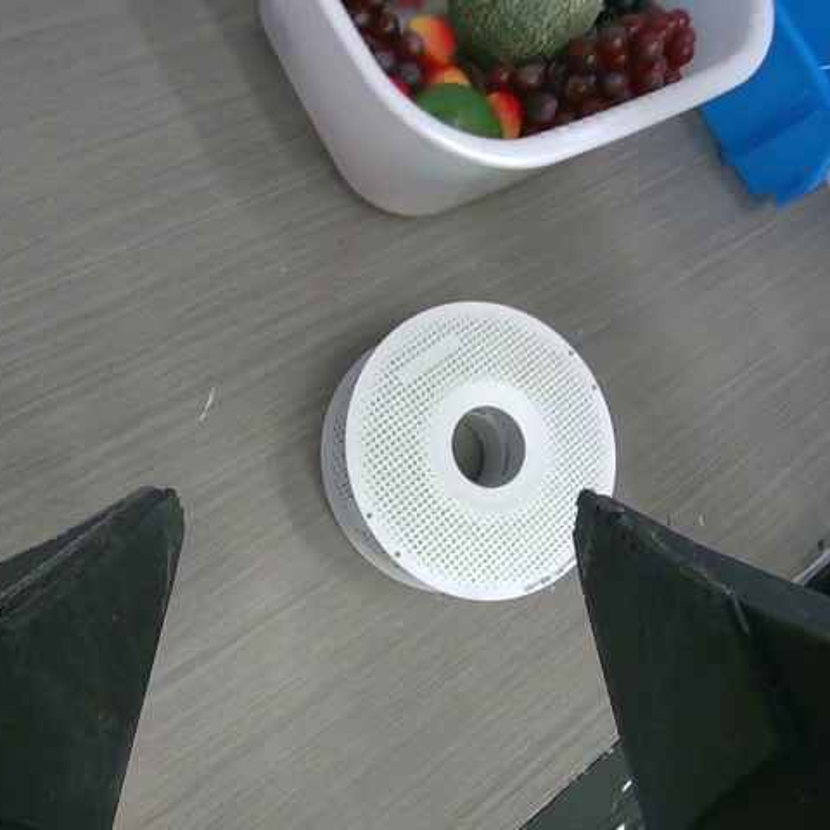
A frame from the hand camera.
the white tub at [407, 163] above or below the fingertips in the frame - Above.
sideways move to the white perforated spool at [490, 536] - Right by 6.9 centimetres.
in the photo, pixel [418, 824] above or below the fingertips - Below.
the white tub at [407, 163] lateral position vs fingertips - Right by 1.6 centimetres.
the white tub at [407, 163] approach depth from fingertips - 31.7 centimetres.
